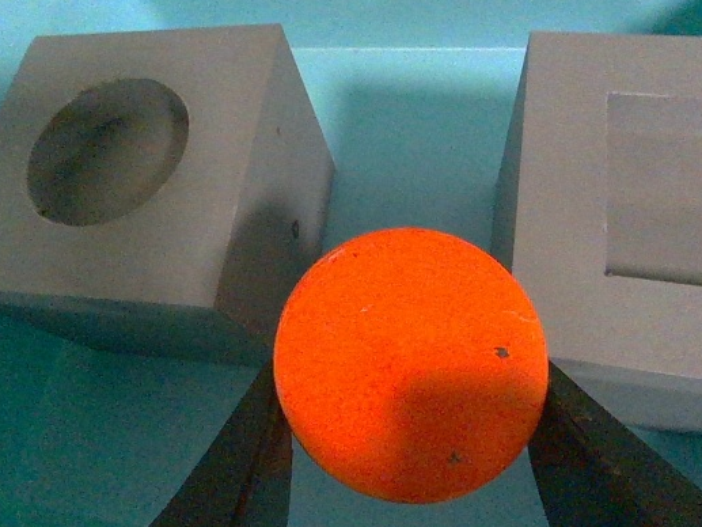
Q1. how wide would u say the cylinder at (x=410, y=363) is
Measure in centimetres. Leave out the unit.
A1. 4.3

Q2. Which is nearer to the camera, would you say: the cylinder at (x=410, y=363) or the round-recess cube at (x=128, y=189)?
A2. cylinder

